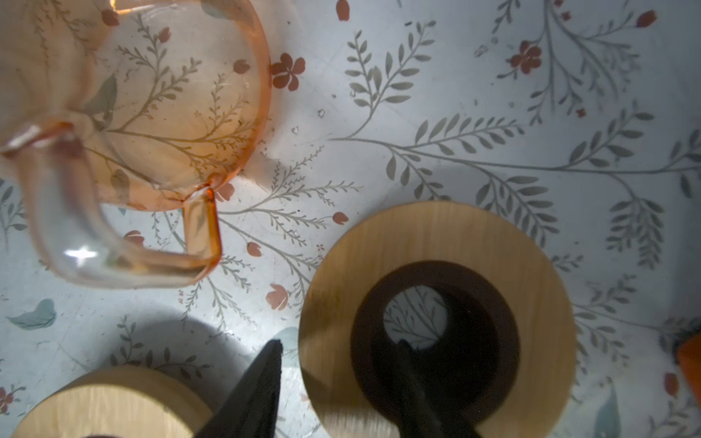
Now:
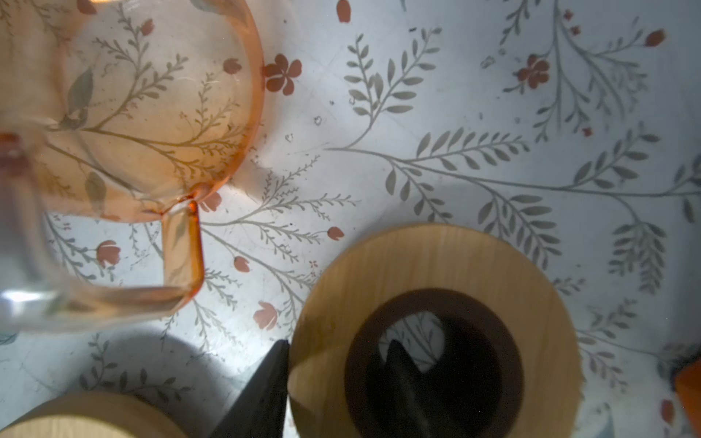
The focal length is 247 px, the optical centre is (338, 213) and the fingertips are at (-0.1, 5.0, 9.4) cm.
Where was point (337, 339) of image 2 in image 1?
[342, 312]
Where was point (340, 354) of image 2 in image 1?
[345, 325]
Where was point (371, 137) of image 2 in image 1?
[372, 127]
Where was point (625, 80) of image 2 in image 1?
[618, 61]
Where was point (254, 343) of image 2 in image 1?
[267, 322]
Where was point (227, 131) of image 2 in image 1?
[238, 127]
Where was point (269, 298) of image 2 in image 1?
[280, 280]
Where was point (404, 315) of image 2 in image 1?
[404, 288]
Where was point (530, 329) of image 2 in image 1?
[524, 297]
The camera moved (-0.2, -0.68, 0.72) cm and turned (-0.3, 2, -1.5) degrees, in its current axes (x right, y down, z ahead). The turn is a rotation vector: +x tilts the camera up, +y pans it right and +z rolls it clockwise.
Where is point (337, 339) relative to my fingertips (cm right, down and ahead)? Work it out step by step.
Match in image 1: (342, 312)
Lens distortion: small
Without the rotation = (342, 312) rotated by (0.3, -2, 1.5) degrees = (331, 310)
Parallax in y = 310 − 339 = -29 px
Pixels from centre = 310 − 213 = 97 px
Depth = (focal length × move down − pixels from centre × move ahead) / parallax = (247 × (-0.68) − 97 × 0.72) / (-29) = (-167.96 − 69.84) / (-29) = -237.8 / (-29) = 8.2 cm
Right of the camera ≈ 0.0 cm
Down from the camera ≈ 3.9 cm
Offset = (right, down, depth) − fingertips = (0.0, 3.9, 8.2) − (-0.1, 5.0, 9.4) = (0.1, -1.1, -1.2) cm
Between the fingers? maybe
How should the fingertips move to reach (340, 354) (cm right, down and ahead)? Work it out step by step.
Match in image 1: (345, 325)
Lens distortion: small
Without the rotation = (345, 325) rotated by (0.3, -2, 1.5) degrees = (333, 323)
Parallax in y = 323 − 354 = -31 px
Pixels from centre = 323 − 213 = 110 px
Depth = (focal length × move down − pixels from centre × move ahead) / parallax = (247 × (-0.68) − 110 × 0.72) / (-31) = (-167.96 − 79.2) / (-31) = -247.16 / (-31) = 8.0 cm
Right of the camera ≈ 0.1 cm
Down from the camera ≈ 4.3 cm
Offset = (right, down, depth) − fingertips = (0.1, 4.3, 8.0) − (-0.1, 5.0, 9.4) = (0.2, -0.7, -1.4) cm
Between the fingers? maybe
